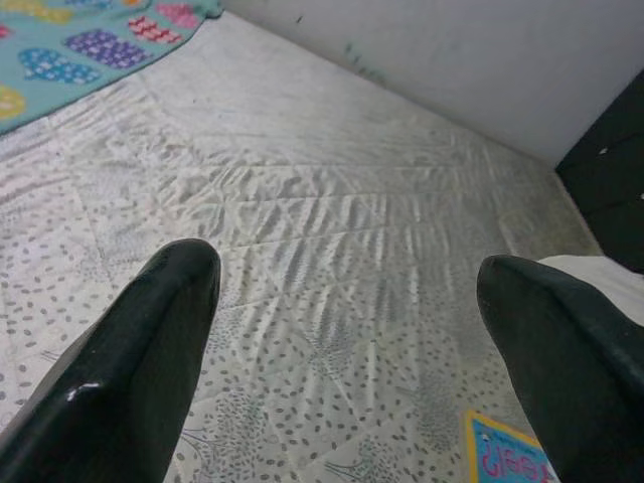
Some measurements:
How far away does the spot at (542, 220) sit from the point where this was shot? Tell me briefly.
It's roughly 110.5 cm from the lens.

Range to the spot at (283, 222)? Tell me briefly.
The depth is 66.6 cm.

How far is the spot at (559, 453) from me, looking through this camera? Tell me briefly.
Roughly 7.3 cm from the viewpoint.

Find which of the spot at (357, 380) and the spot at (373, 81) lies farther from the camera. Tell me briefly.
The spot at (373, 81) is further.

How far into the scene is the spot at (481, 386), counting from the camera? Tell me briefly.
I'd say 58.2 cm.

How far is the spot at (447, 151) from where the picture was taken? Tell me briefly.
119.3 cm from the camera.

